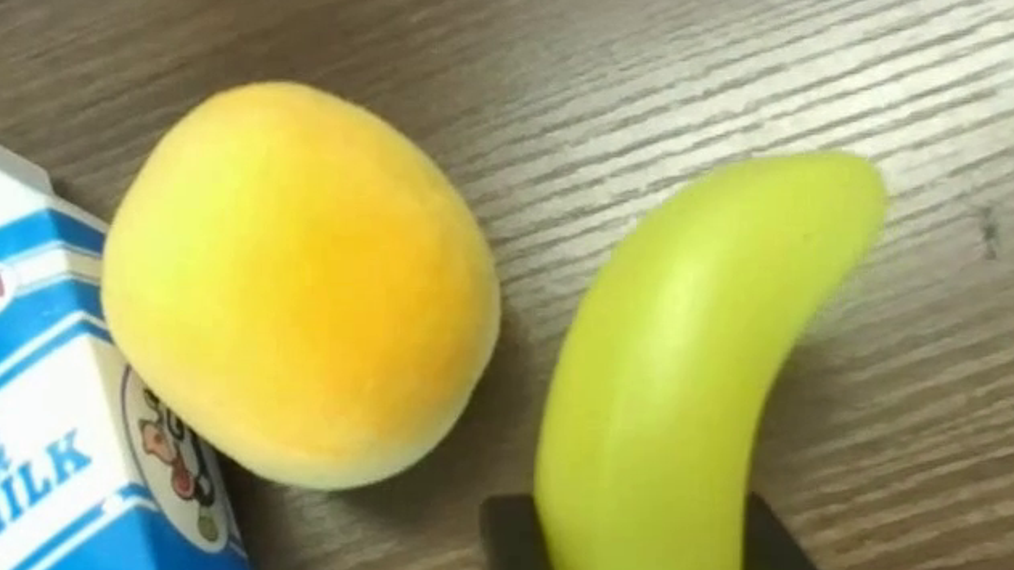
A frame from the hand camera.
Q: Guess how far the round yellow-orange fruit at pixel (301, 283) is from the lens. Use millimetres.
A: ~174 millimetres
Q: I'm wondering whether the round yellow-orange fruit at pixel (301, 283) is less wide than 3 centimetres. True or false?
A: false
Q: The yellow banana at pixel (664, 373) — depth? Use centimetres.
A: ~16.0 centimetres
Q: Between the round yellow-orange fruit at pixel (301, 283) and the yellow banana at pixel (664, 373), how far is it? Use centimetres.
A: ~5.5 centimetres
